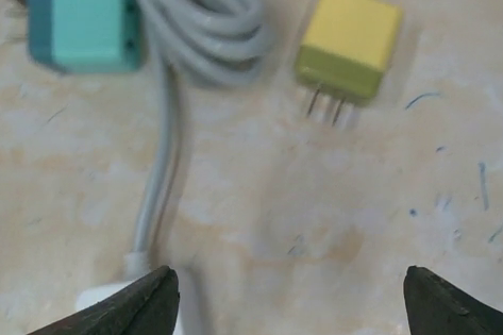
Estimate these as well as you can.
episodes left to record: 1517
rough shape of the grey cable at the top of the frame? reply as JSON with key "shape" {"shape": "coiled"}
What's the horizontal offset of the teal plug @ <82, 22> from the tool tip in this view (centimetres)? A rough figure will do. left by 10 centimeters
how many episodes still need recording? 1517 episodes
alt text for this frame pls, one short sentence A gripper over a stained pale surface with a coiled grey cable and two small colored blocks, one with metal prongs.
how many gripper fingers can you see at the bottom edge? two
